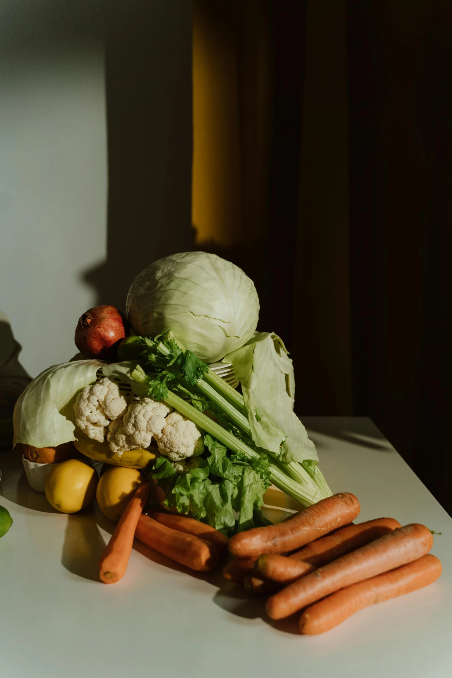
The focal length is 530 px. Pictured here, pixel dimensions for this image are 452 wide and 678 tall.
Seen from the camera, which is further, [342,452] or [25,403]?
[342,452]

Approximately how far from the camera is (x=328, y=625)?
0.73 m

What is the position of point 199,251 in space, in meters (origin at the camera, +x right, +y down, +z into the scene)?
(-0.08, -0.27, 1.65)

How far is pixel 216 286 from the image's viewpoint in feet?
3.59

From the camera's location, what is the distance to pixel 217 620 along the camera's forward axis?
0.77 meters

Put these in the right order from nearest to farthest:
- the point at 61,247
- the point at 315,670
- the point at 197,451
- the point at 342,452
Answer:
the point at 315,670 < the point at 197,451 < the point at 342,452 < the point at 61,247

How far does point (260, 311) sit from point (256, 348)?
0.62m

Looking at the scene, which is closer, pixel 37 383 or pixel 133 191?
pixel 37 383

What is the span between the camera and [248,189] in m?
1.61

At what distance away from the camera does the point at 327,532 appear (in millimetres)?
927

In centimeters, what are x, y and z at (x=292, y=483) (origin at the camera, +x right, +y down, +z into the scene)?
(13, 29, 106)

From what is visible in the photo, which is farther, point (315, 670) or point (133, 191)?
point (133, 191)

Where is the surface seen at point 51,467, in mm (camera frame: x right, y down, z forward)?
(-360, 265, 1102)

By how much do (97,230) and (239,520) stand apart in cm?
109

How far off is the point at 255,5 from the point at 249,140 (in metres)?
0.35

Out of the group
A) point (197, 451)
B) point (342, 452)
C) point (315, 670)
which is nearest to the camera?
point (315, 670)

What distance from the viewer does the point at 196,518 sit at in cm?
97

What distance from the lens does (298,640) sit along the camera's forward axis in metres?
0.73

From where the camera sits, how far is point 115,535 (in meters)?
0.91

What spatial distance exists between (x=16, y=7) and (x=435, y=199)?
53.3 inches

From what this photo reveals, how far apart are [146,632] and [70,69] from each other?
1.53m

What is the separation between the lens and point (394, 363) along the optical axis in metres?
1.73

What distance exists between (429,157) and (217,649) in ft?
4.81
